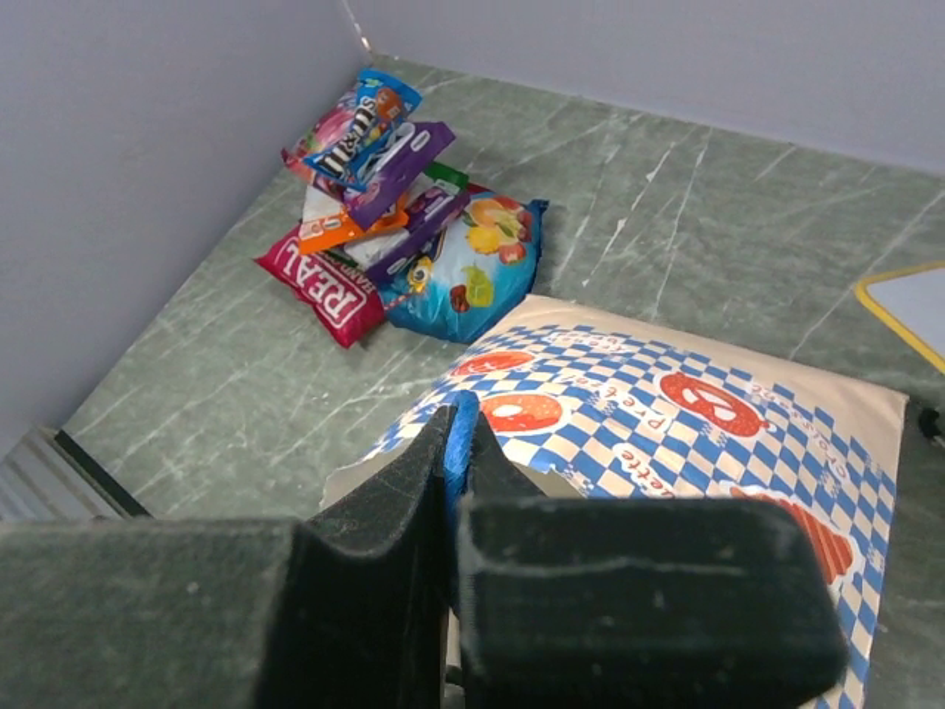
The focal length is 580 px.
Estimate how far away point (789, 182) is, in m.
0.608
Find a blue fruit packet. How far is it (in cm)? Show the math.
Location: (477, 269)
Endpoints: (414, 330), (545, 200)
Size in the image = √((545 - 414)² + (330 - 200)²) = 185 px
Physical size ≈ 20.9 cm
Distance from the camera = focal length · physical size / size in the image = 580 · 20.9 / 185 = 65.5 cm
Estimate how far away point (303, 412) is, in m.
0.640
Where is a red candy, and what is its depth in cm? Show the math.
Location: (332, 287)
Endpoints: (307, 302), (345, 264)
Size in the image = √((345 - 307)² + (302 - 264)²) = 54 px
Physical size ≈ 6.0 cm
Distance from the camera = focal length · physical size / size in the image = 580 · 6.0 / 54 = 64.4 cm
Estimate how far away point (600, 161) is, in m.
0.690
